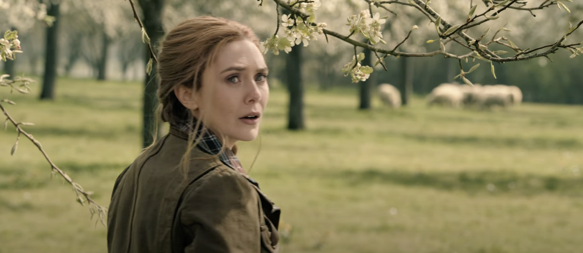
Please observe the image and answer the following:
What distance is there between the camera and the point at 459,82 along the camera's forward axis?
2352 inches

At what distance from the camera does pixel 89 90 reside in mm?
40548

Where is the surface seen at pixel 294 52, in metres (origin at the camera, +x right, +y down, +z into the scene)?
(0.09, -2.21, 22.25)

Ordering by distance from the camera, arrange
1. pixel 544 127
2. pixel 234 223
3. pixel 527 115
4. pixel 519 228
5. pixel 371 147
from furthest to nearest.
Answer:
pixel 527 115 → pixel 544 127 → pixel 371 147 → pixel 519 228 → pixel 234 223

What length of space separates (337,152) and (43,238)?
990 cm

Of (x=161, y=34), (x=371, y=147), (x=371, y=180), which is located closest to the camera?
(x=161, y=34)

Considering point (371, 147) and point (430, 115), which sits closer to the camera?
point (371, 147)

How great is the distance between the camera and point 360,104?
3407cm

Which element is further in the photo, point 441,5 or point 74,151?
point 441,5

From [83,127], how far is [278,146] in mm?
6535

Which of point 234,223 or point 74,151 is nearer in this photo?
point 234,223

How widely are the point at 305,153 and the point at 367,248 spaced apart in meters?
8.47

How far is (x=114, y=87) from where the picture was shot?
47.0 metres

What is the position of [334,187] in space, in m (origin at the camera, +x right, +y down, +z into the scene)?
(0.76, 1.07, 12.99)

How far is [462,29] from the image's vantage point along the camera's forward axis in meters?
2.44

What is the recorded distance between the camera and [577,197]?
12.8 m

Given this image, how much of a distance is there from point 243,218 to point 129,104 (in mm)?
31107

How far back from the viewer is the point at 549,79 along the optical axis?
182 feet

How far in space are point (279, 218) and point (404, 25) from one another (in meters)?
33.9

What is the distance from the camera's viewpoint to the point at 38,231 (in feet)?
30.3

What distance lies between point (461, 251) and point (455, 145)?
11.8 m

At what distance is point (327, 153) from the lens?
17720 mm

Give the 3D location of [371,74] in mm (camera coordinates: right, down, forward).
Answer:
(3537, -2281, 32721)
